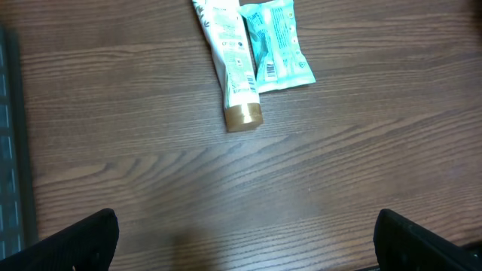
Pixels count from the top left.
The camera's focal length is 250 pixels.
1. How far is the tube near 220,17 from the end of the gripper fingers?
roughly 0.305 m
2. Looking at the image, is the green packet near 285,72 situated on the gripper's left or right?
right
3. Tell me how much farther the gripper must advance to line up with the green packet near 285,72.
roughly 0.274 m
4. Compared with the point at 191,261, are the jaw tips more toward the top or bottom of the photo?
top
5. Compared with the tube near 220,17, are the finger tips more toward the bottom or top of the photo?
bottom
